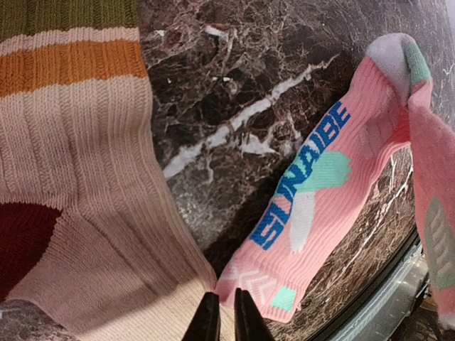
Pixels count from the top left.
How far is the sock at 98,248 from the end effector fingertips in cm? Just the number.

5.6

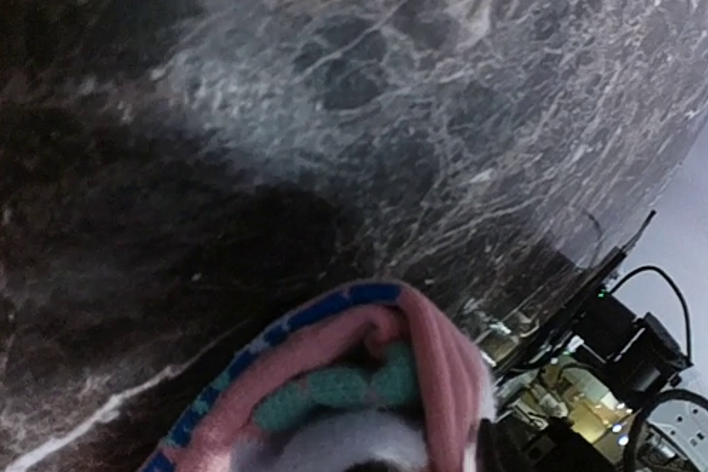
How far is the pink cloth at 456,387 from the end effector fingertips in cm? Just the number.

2.6

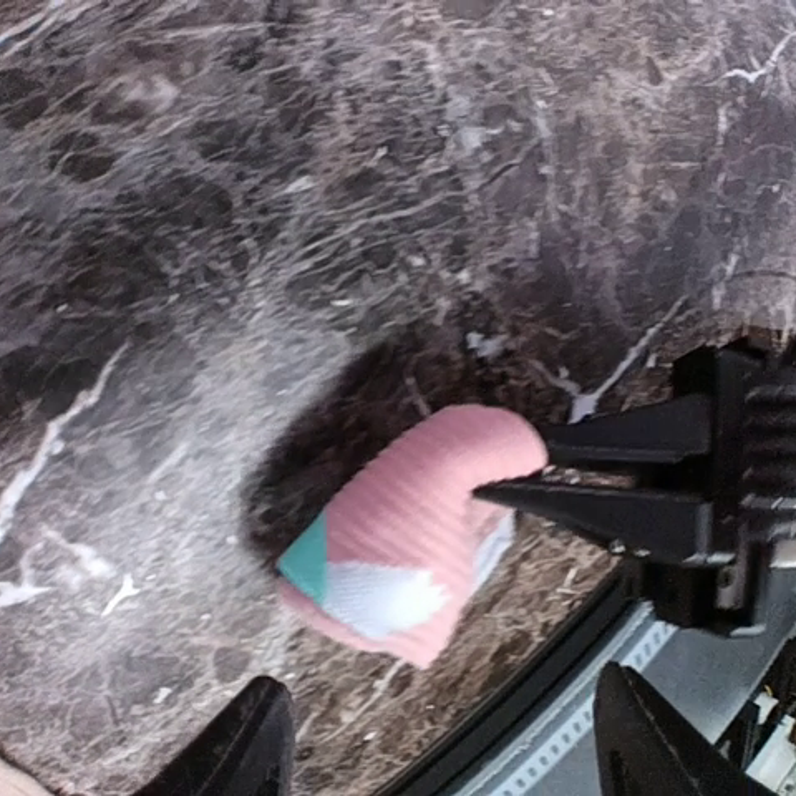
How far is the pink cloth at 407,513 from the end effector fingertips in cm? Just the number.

6.9

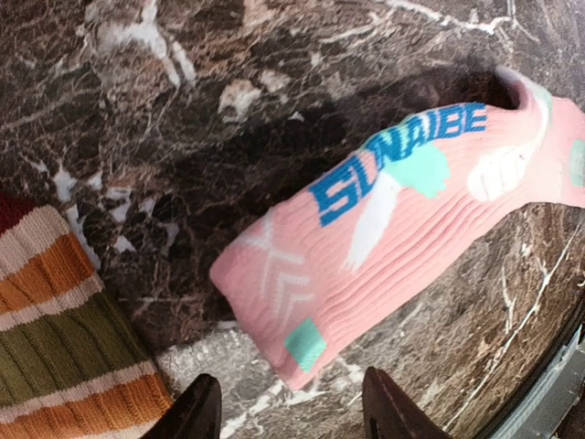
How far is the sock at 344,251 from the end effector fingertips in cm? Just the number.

4.7

